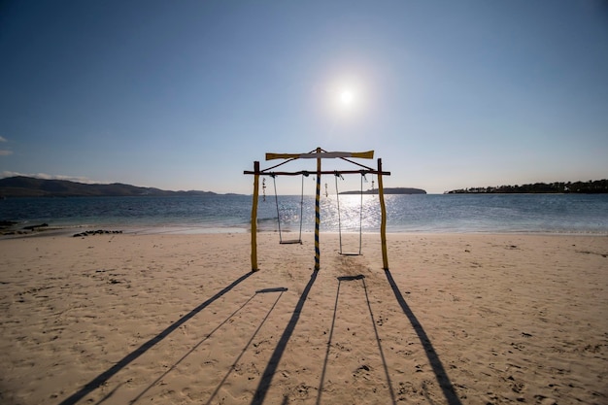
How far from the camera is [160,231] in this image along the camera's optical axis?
24.4 meters

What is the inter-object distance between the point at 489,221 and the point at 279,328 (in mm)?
35055

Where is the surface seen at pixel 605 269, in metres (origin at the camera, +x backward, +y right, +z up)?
(-9.47, 11.46, -2.55)

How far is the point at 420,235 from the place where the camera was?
1870cm

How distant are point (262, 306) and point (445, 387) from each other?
449 cm

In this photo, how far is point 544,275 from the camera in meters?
8.96

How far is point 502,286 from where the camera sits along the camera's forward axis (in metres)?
7.98

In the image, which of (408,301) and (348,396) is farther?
(408,301)

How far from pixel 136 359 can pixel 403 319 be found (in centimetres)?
574

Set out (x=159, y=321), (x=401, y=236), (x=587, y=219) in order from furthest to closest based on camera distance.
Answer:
(x=587, y=219), (x=401, y=236), (x=159, y=321)

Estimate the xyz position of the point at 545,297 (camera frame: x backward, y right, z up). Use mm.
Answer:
(-7105, 6882, -2714)

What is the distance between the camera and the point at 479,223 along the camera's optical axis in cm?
2970

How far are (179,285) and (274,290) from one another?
3.34 metres

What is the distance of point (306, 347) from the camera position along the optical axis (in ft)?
16.5

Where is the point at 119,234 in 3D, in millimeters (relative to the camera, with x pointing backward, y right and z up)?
(-21625, -15973, -2782)

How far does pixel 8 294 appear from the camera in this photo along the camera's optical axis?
7.70 metres

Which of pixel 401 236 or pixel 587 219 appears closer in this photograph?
pixel 401 236

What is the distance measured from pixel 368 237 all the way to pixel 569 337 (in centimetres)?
1273

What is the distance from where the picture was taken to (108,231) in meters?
23.3

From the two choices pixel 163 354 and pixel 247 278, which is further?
pixel 247 278

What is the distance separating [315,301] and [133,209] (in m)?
72.9

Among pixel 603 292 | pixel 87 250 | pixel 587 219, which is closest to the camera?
pixel 603 292

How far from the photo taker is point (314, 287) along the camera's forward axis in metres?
8.23
